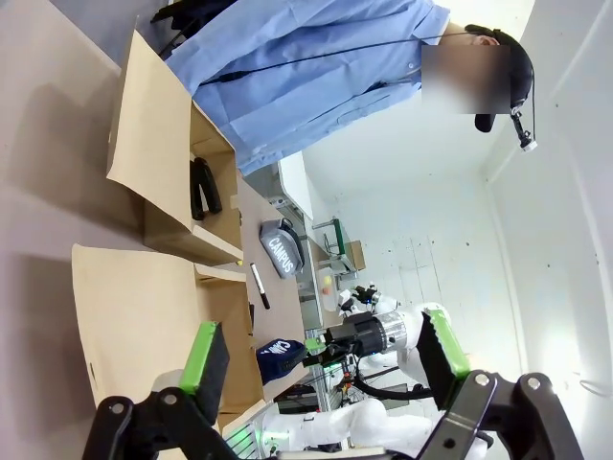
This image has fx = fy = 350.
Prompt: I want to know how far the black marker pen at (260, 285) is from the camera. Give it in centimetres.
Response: 90.2

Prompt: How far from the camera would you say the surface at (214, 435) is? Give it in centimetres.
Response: 7.9

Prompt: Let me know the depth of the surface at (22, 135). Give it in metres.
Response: 0.276

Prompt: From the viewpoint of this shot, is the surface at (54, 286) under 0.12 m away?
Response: nope

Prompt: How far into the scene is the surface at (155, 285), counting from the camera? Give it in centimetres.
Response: 35.9

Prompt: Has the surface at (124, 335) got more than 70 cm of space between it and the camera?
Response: nope

